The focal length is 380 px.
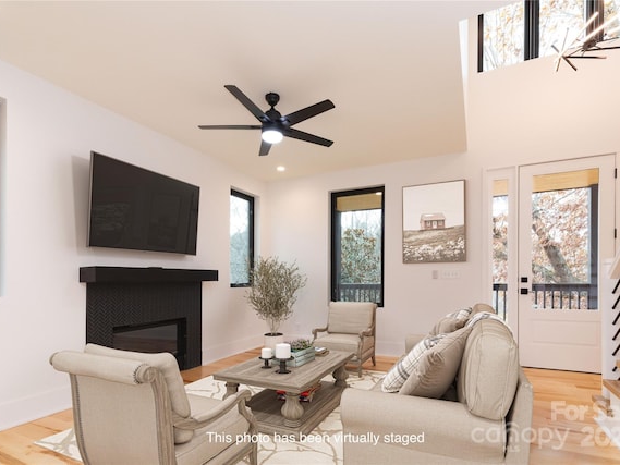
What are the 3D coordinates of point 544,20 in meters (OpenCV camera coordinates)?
(3.00, -2.72, 4.83)

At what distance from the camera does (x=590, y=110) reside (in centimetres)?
441

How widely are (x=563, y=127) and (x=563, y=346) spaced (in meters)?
2.61

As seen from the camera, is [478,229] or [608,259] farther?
[478,229]

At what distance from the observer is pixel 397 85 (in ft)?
10.4

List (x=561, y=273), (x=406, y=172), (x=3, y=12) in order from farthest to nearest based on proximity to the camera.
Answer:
1. (x=406, y=172)
2. (x=561, y=273)
3. (x=3, y=12)

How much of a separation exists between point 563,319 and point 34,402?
5.37 m

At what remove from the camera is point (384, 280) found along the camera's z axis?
546 centimetres

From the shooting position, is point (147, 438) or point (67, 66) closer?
point (147, 438)

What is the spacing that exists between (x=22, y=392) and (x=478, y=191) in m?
5.12

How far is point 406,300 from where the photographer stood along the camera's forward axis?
5.24 metres

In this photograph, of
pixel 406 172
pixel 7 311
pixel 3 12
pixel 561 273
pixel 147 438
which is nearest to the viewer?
pixel 147 438

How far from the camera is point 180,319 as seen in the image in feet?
14.8

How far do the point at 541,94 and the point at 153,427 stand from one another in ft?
17.5

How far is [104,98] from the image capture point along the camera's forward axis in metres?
3.49

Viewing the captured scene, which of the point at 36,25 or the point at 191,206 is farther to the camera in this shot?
the point at 191,206

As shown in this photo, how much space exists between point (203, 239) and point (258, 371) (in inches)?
98.6

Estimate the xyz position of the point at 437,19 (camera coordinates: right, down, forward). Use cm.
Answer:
(79, -132, 233)

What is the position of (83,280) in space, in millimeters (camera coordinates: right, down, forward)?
(-1990, 421, 3364)

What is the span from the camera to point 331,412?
305cm

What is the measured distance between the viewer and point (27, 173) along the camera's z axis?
3053 millimetres

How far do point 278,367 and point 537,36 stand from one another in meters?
5.13

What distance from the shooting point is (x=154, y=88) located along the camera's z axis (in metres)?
3.28
